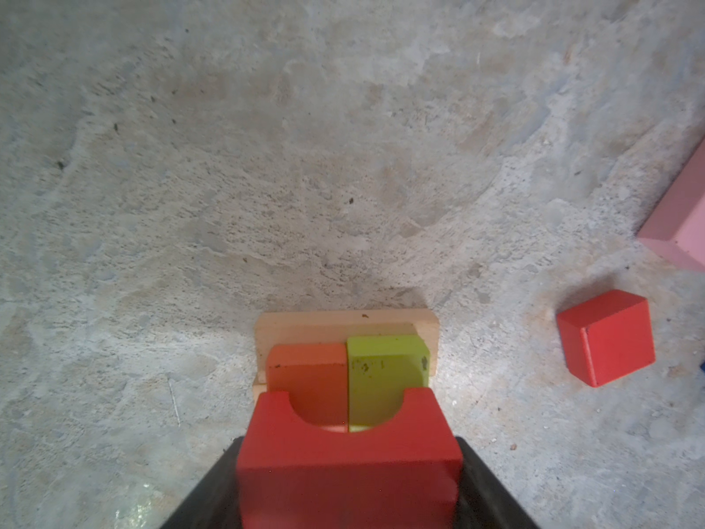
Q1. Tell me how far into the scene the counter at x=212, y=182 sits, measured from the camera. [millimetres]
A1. 116 millimetres

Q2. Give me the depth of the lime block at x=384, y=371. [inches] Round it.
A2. 4 inches

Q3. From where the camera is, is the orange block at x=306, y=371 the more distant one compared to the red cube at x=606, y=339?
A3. Nope

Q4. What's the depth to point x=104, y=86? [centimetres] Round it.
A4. 11 centimetres

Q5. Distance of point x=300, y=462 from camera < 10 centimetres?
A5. Yep

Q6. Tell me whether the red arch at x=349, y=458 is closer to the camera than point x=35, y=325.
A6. Yep

